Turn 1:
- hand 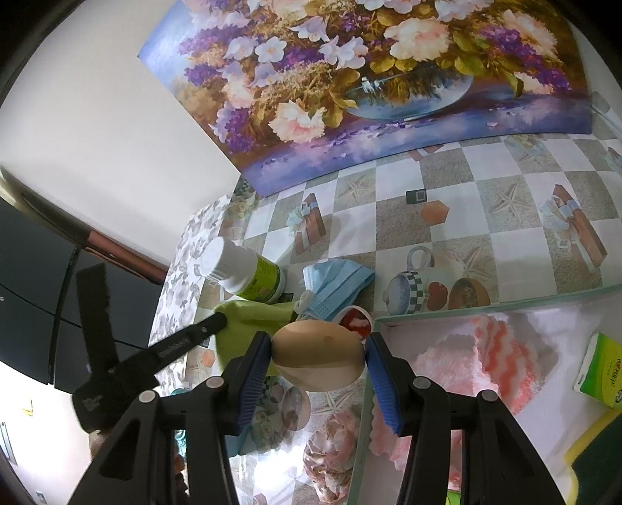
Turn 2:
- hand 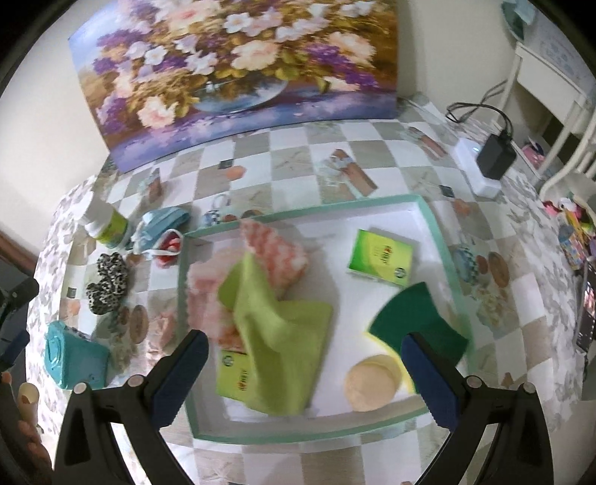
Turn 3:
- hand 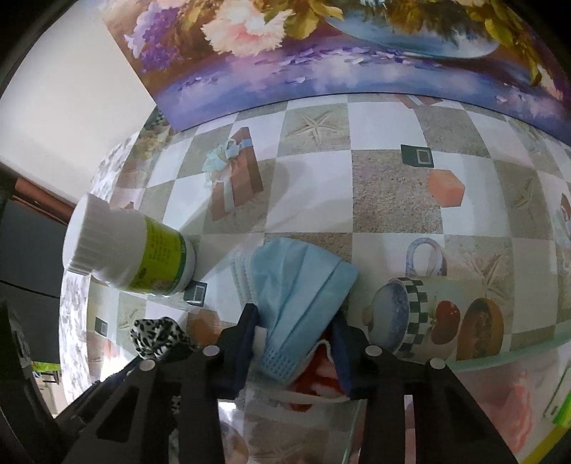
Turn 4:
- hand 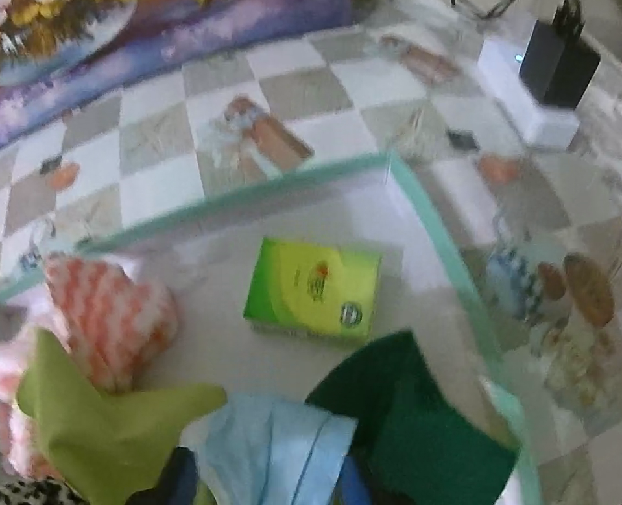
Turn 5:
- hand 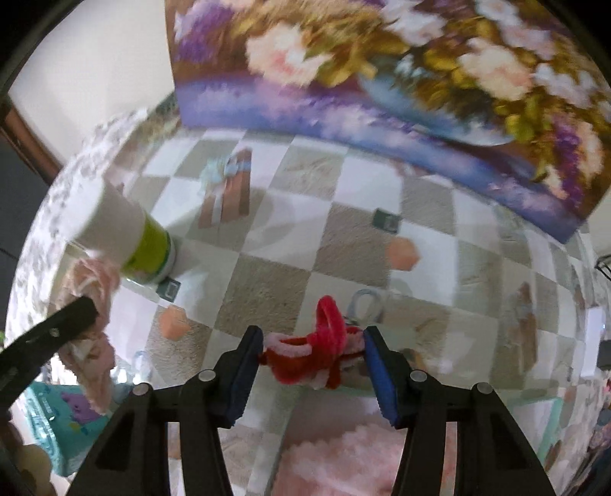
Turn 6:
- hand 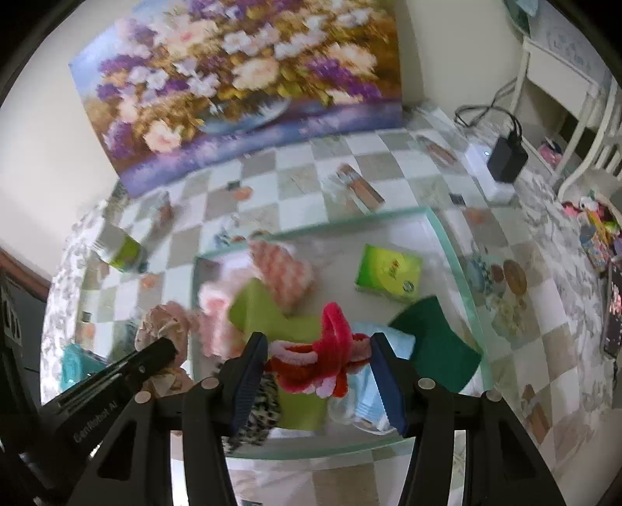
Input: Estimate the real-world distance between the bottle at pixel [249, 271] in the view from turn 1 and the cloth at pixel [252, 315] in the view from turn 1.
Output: roughly 53mm
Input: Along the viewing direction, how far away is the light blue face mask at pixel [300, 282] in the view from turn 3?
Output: roughly 109mm
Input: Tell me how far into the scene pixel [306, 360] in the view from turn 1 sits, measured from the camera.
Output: roughly 109mm
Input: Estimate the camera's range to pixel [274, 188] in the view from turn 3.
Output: roughly 162mm
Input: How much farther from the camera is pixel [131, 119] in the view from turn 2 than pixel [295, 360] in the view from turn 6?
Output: 208mm
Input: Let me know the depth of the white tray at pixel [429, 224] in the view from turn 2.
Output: roughly 240mm
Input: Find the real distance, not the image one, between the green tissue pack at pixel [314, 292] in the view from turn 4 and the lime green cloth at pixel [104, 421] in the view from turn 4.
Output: roughly 114mm
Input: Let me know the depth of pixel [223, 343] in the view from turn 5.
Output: roughly 165mm
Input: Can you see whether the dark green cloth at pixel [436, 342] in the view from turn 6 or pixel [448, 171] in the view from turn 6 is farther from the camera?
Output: pixel [448, 171] in the view from turn 6
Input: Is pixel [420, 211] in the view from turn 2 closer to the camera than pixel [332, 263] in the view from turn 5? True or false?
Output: false
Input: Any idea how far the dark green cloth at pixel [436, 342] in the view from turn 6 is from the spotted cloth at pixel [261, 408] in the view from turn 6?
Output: roughly 161mm
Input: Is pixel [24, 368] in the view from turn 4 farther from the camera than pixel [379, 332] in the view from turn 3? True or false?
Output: true
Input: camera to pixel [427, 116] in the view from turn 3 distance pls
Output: roughly 136mm
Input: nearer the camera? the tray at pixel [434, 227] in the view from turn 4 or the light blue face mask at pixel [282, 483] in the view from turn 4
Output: the light blue face mask
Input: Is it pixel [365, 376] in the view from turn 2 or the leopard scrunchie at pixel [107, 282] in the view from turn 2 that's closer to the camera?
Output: pixel [365, 376] in the view from turn 2
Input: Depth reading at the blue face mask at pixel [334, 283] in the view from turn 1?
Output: roughly 219mm
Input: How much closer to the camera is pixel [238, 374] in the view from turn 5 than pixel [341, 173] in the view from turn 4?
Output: 161mm
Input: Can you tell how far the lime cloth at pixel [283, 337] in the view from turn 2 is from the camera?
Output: roughly 169mm
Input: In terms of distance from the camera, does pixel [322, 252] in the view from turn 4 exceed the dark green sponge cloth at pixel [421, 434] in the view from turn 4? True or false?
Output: true
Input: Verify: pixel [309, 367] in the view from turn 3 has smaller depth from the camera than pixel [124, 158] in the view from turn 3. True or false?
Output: true
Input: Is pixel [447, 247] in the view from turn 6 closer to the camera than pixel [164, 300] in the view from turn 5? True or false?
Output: false
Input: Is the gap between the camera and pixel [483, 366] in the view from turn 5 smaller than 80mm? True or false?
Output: false
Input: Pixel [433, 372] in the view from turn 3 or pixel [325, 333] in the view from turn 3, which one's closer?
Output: pixel [433, 372] in the view from turn 3
